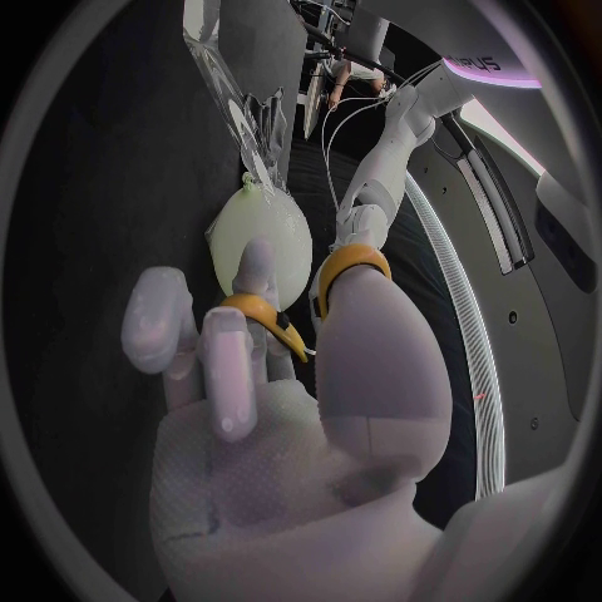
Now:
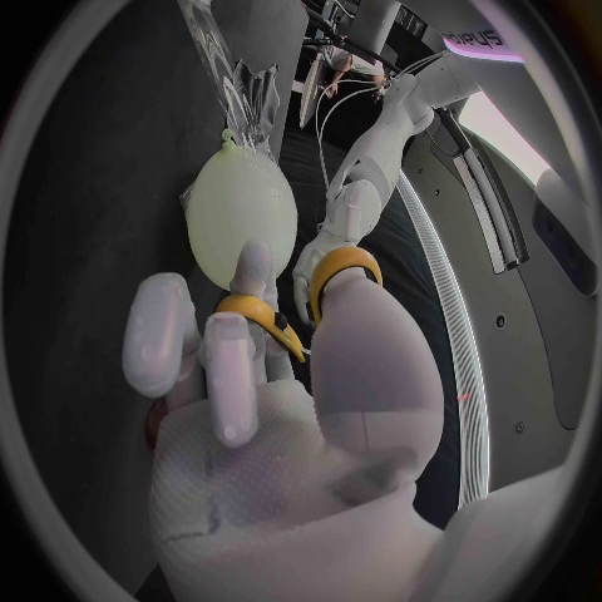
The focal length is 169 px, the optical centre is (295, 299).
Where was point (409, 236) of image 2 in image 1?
[418, 237]
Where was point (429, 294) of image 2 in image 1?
[441, 294]
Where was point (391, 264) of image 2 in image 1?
[402, 267]
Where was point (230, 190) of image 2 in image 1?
[253, 229]
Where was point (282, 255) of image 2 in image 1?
[299, 280]
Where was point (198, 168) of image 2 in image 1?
[218, 203]
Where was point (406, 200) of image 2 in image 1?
[414, 200]
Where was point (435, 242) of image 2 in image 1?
[445, 241]
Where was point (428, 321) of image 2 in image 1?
[440, 322]
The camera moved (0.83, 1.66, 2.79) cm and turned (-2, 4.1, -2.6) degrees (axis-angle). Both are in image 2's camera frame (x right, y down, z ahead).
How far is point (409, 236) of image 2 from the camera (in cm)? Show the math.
In image 1: (418, 237)
Lens distortion: too large to triangulate
Depth ~ 153.9 cm
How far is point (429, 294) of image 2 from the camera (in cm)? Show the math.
In image 1: (441, 294)
Lens distortion: too large to triangulate
Depth ~ 125.6 cm
